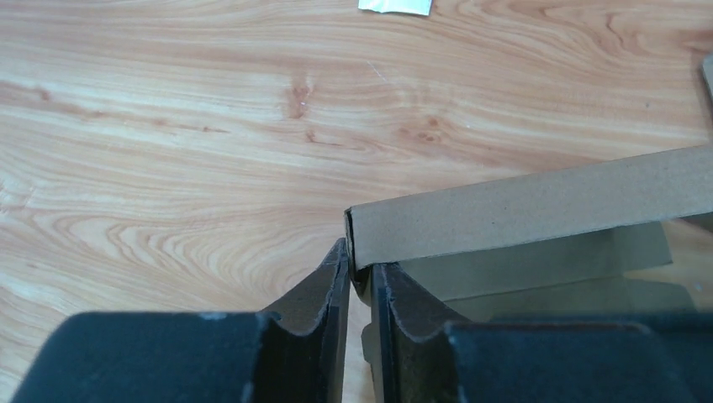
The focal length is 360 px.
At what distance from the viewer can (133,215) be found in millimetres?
237

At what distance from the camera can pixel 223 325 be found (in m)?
0.033

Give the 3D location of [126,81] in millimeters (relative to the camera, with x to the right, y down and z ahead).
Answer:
(-181, -94, 275)

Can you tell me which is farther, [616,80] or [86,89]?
[86,89]

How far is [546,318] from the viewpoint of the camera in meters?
0.187

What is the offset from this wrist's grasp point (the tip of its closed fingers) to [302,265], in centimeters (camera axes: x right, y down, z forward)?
(-3.4, 1.8, 6.1)

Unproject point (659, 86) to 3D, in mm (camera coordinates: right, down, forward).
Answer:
(175, -70, 211)

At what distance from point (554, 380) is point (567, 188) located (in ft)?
0.345

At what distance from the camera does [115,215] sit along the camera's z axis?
0.239 metres

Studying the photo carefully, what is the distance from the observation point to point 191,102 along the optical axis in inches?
10.20

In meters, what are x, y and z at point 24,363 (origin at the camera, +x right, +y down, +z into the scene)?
(-0.203, 0.096, 0.216)

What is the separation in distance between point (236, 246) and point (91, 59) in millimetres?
211

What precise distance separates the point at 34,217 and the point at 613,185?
336 millimetres

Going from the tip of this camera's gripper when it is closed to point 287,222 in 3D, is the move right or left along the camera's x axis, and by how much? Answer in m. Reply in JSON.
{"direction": "left", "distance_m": 0.044}

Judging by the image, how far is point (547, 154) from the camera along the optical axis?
0.209 metres

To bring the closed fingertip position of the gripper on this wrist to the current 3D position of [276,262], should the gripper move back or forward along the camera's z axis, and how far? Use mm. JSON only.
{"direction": "forward", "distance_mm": 64}

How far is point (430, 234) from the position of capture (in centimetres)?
11.9

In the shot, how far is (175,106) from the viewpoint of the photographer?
260 millimetres

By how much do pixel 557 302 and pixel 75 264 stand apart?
0.957 ft

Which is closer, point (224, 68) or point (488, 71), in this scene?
point (488, 71)

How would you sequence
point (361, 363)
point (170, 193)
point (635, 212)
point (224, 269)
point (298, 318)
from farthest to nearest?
1. point (170, 193)
2. point (224, 269)
3. point (361, 363)
4. point (635, 212)
5. point (298, 318)

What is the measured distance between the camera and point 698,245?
183 millimetres

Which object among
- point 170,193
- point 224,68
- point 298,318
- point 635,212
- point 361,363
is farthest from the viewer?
point 224,68

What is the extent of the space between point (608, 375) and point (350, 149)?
20.7 cm

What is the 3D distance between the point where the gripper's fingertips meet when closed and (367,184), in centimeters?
7.7

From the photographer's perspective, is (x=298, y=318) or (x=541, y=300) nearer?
(x=298, y=318)

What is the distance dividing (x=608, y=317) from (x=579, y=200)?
0.101 m
